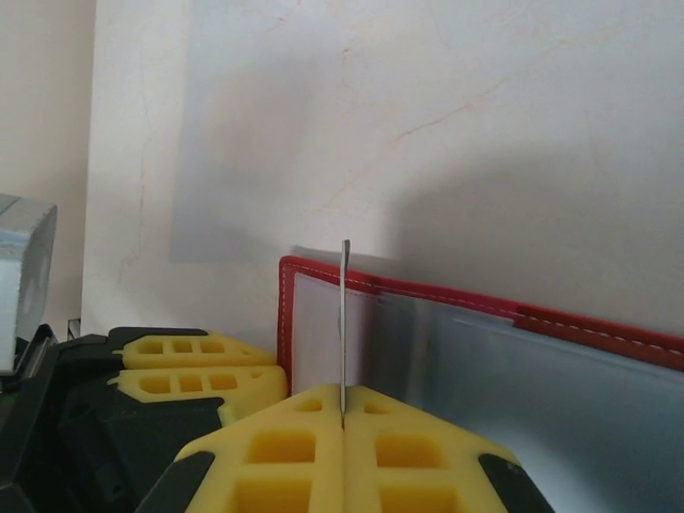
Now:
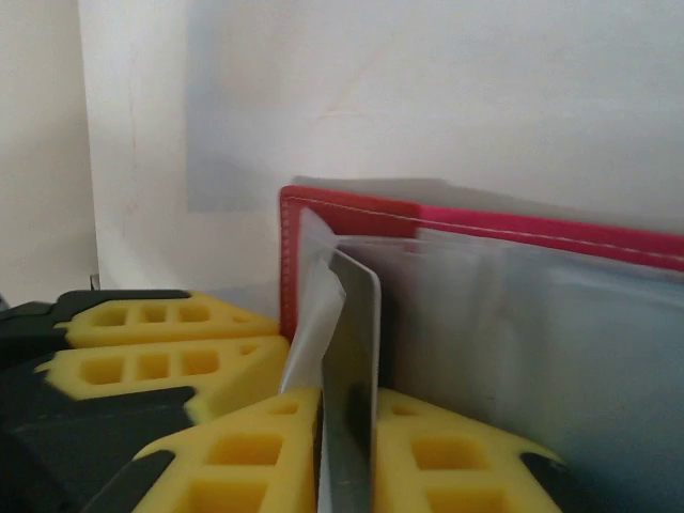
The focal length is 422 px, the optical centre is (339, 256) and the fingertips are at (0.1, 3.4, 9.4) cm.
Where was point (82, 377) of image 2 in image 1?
[142, 388]
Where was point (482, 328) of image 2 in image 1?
[420, 358]
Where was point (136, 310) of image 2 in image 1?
[169, 343]
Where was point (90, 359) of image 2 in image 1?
[145, 376]
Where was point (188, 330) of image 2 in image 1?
[210, 359]
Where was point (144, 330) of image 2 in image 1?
[178, 358]
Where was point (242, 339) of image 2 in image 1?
[250, 367]
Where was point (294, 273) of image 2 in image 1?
[290, 319]
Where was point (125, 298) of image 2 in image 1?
[159, 334]
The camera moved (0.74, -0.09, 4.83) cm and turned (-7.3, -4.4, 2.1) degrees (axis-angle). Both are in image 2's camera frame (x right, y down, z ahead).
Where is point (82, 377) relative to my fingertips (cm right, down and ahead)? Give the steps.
Same point in image 1: (142, 388)
Lens distortion: small
With the camera's turn undone = (142, 388) rotated by (7.3, 4.4, -2.1) degrees = (189, 334)
Shift in x = 189 - 82 = 107 px
Pixels from centre = 189 - 339 = -150 px
Depth = (focal length * move right - pixels from centre * move ahead) / shift = (422 * 0.74 - (-150) * 4.83) / 107 = (312.28 - (-724.5)) / 107 = 1036.78 / 107 = 9.7 cm
Right of the camera = (x - centre x) * depth / focal length = (82 - 339) * 9.7 / 422 = -5.9 cm
Down from the camera = (y - centre y) * depth / focal length = (377 - 256) * 9.7 / 422 = 2.8 cm
From the fingertips = (right, down, depth) - fingertips = (-5.9, 2.8, 9.7) - (0.1, 3.4, 9.4) = (-6.0, -0.6, 0.3) cm
If I closed now, would that point be between the fingertips? no
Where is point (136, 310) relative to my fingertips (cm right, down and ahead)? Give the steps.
Same point in image 1: (169, 343)
Lens distortion: small
With the camera's turn undone = (169, 343) rotated by (7.3, 4.4, -2.1) degrees = (210, 292)
Shift in x = 210 - 136 = 74 px
Pixels from centre = 210 - 339 = -129 px
Depth = (focal length * move right - pixels from centre * move ahead) / shift = (422 * 0.74 - (-129) * 4.83) / 74 = (312.28 - (-623.07)) / 74 = 935.35 / 74 = 12.6 cm
Right of the camera = (x - centre x) * depth / focal length = (136 - 339) * 12.6 / 422 = -6.1 cm
Down from the camera = (y - centre y) * depth / focal length = (310 - 256) * 12.6 / 422 = 1.6 cm
From the fingertips = (right, down, depth) - fingertips = (-6.1, 1.6, 12.6) - (0.1, 3.4, 9.4) = (-6.2, -1.8, 3.2) cm
If I closed now, would that point be between the fingertips? no
